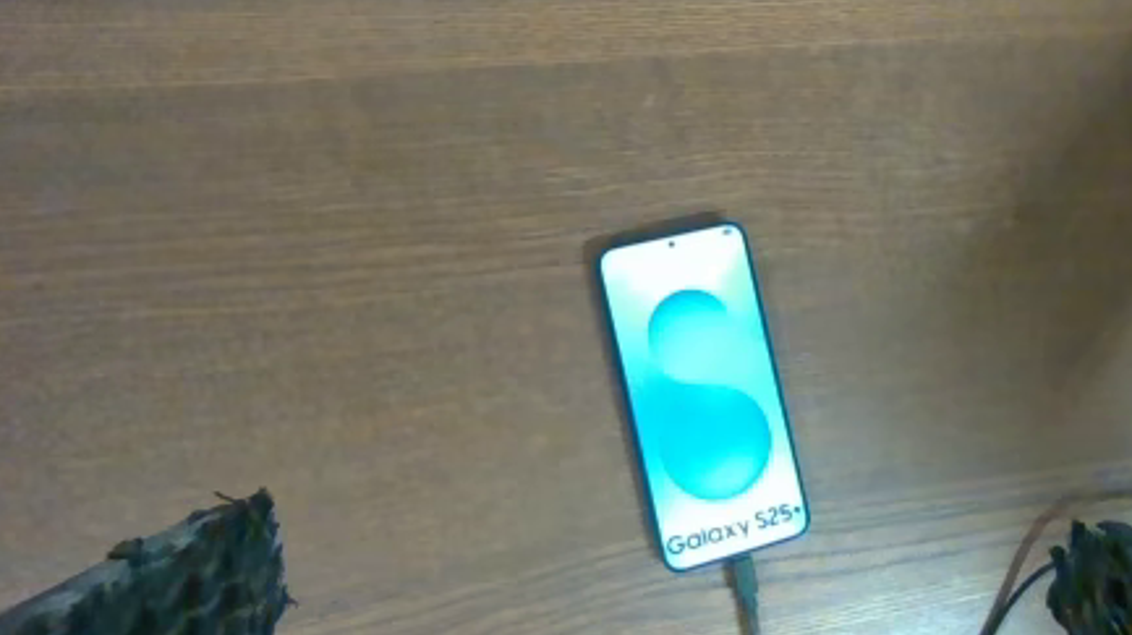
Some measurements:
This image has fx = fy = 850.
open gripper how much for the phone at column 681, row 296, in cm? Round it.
7 cm
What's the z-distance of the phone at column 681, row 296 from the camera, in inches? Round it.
16 in
